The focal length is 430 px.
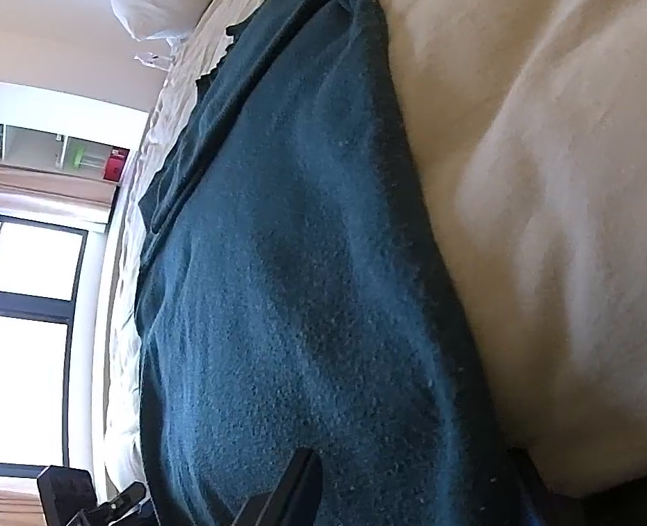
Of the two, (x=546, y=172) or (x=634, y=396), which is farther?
(x=546, y=172)

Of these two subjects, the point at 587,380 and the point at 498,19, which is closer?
the point at 587,380

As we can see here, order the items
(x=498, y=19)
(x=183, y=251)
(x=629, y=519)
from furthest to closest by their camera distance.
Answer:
1. (x=183, y=251)
2. (x=498, y=19)
3. (x=629, y=519)

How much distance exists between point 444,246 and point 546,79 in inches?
2.46

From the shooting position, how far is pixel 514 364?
0.099 metres

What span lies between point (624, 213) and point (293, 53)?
26.8cm

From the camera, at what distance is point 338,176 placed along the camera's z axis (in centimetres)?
18.3

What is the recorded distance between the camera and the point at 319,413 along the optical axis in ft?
0.509

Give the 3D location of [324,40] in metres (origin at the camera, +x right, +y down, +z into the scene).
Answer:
(-0.005, -0.146, 0.253)

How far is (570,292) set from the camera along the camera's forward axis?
9.0 centimetres

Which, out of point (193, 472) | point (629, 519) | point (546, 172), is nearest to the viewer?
point (629, 519)

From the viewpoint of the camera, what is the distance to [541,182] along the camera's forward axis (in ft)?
0.340

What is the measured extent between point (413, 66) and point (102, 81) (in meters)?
2.378

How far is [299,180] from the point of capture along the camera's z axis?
8.63 inches

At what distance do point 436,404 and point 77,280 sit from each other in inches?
110.17

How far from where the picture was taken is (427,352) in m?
0.114

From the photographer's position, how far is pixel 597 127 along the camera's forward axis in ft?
0.301

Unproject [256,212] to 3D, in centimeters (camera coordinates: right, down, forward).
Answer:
(-4.1, -3.1, 25.7)

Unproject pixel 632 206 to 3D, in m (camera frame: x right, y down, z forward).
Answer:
(0.070, -0.017, 0.080)

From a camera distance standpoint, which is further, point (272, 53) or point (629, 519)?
point (272, 53)

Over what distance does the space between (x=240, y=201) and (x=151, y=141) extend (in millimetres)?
889

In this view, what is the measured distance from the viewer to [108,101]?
1985 millimetres
